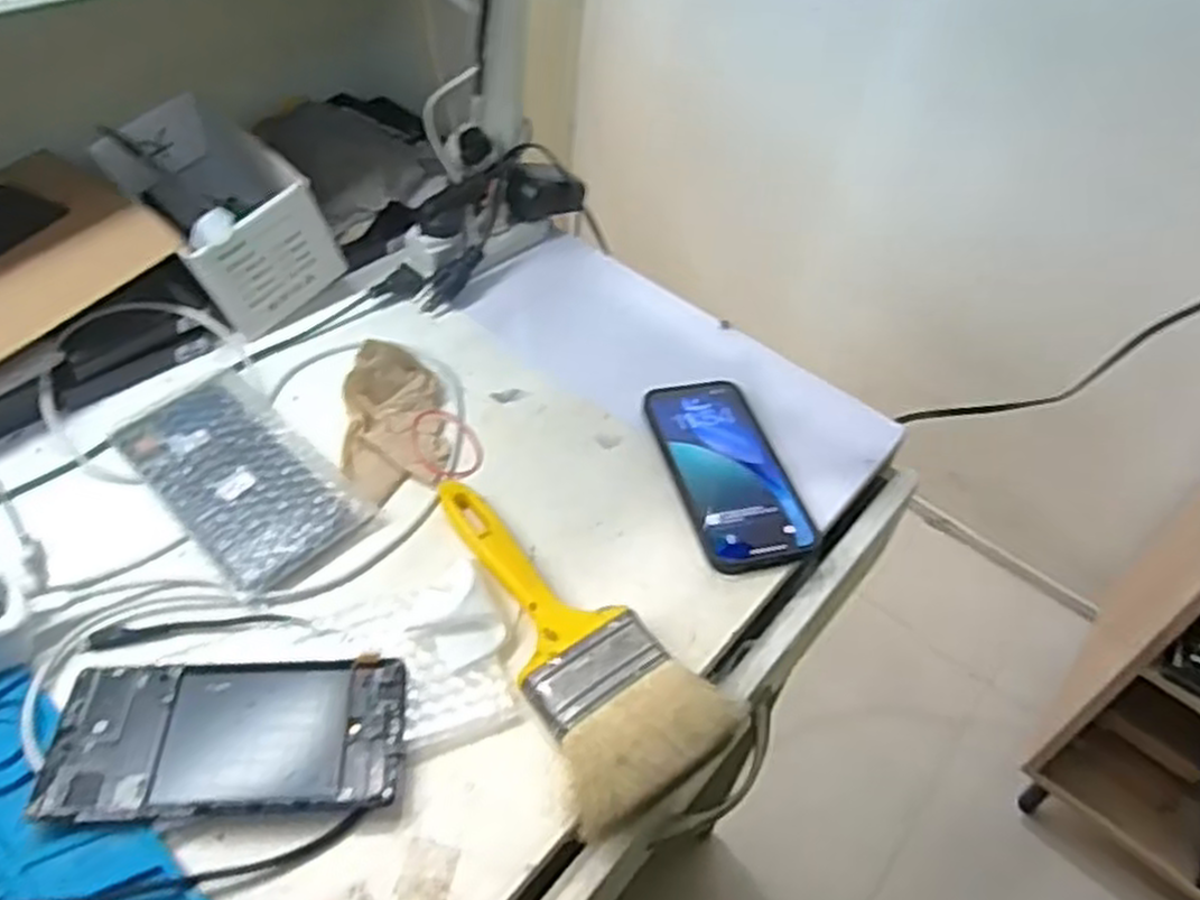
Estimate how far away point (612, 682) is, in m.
0.465
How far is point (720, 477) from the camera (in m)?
0.575
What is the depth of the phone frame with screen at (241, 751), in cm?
42.0
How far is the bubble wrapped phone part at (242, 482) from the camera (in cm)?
53.7
